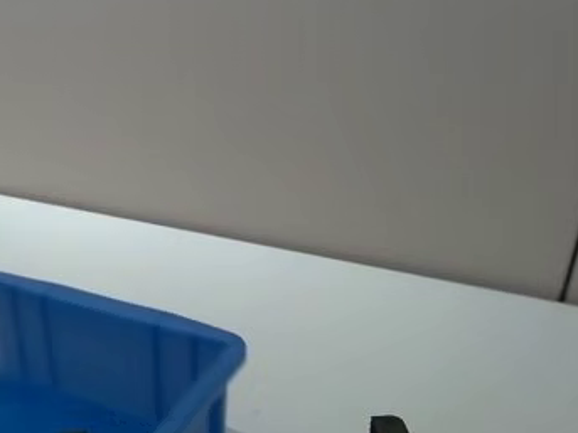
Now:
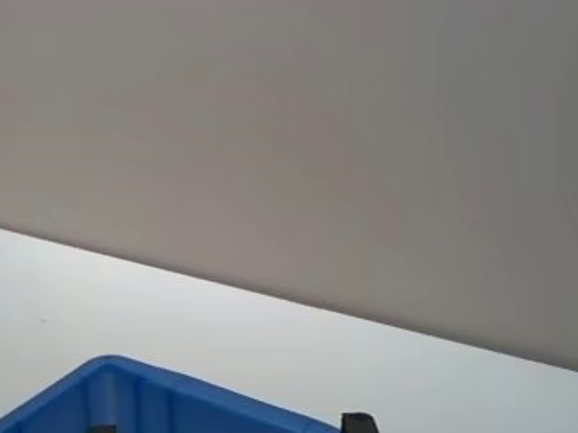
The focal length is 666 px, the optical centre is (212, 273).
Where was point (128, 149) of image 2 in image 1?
[8, 85]
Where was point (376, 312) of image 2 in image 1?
[246, 234]
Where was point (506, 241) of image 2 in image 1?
[353, 163]
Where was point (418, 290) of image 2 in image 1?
[282, 211]
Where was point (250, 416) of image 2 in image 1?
[113, 314]
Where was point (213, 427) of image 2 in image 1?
[83, 327]
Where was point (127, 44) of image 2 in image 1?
out of view
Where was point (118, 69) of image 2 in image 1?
out of view
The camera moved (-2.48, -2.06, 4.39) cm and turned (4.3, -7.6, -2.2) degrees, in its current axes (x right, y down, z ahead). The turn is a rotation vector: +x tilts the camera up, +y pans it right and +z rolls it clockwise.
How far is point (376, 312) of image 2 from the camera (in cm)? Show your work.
Same point in image 1: (246, 234)
Lens distortion: small
Without the rotation = (246, 234) rotated by (-4.3, 7.6, 2.2) degrees = (336, 287)
Shift in x = 336 - 376 = -40 px
Pixels from centre = 336 - 212 = 124 px
Depth = (focal length × move right - pixels from centre × move ahead) / shift = (666 × (-2.48) - 124 × 4.39) / (-40) = (-1651.68 - 544.36) / (-40) = -2196.04 / (-40) = 54.9 cm
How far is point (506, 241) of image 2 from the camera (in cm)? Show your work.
Same point in image 1: (353, 163)
Lens distortion: small
Without the rotation = (353, 163) rotated by (-4.3, 7.6, 2.2) degrees = (450, 218)
Shift in x = 450 - 506 = -56 px
Pixels from centre = 450 - 212 = 238 px
Depth = (focal length × move right - pixels from centre × move ahead) / shift = (666 × (-2.48) - 238 × 4.39) / (-56) = (-1651.68 - 1044.82) / (-56) = -2696.5 / (-56) = 48.2 cm
